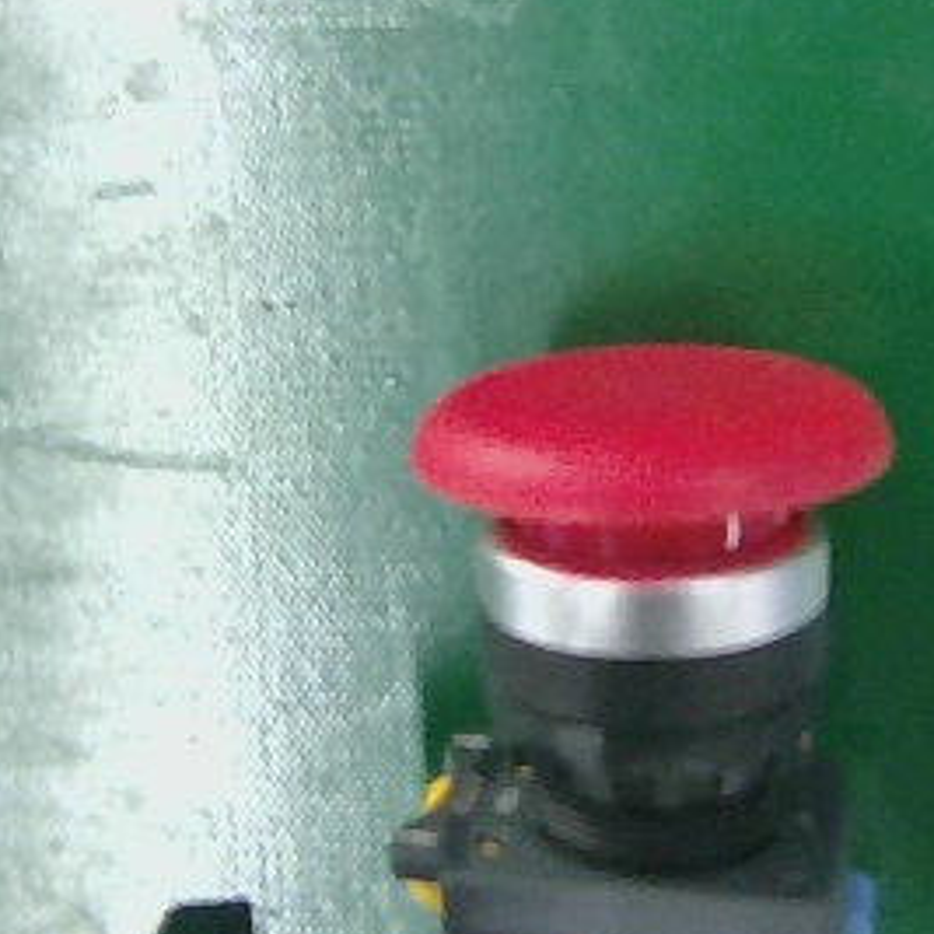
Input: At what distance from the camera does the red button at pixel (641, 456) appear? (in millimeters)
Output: Roughly 129 mm from the viewpoint.
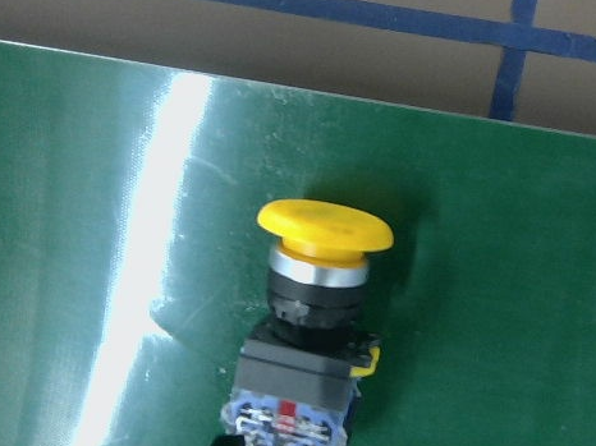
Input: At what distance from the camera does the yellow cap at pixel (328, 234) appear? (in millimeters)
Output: Roughly 163 mm from the viewpoint.
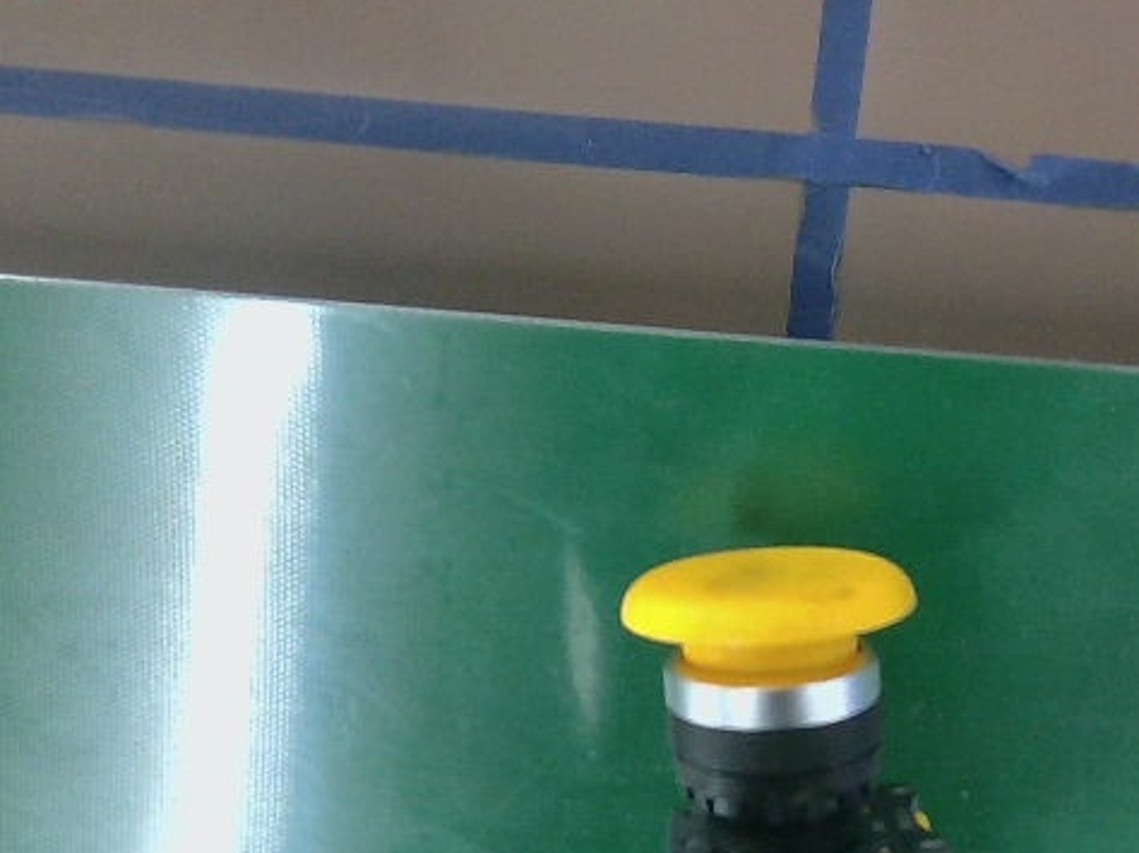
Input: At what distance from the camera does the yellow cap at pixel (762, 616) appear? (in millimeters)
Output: Roughly 147 mm from the viewpoint.
